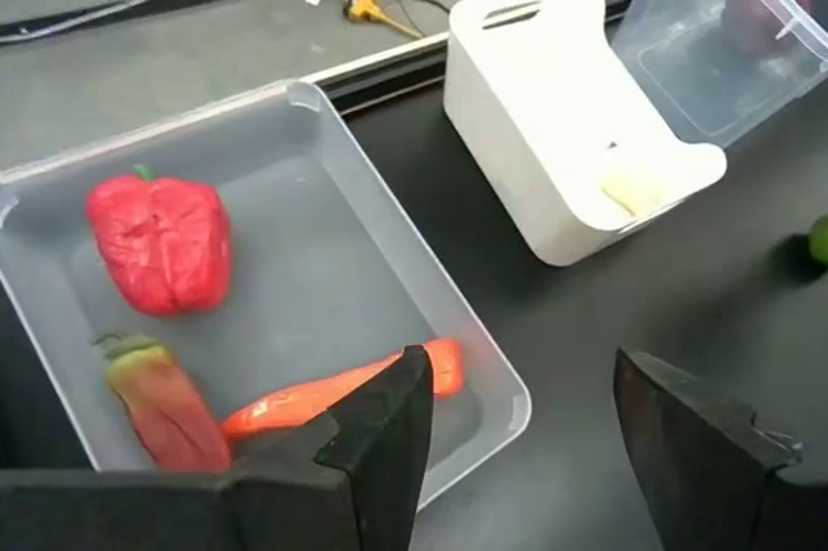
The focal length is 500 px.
To keep the red-green chili at (155, 405) in the shot while discarding one half, left or right, which half goes?
right
Suppose the red pepper at (158, 243) and a cup placed at the exact middle of the image trade positions. Which way does the cup travel, right or left?
left
Within the frame, could more equal-width items be lined up side by side to the right of the red pepper at (158, 243) than to its left?
yes
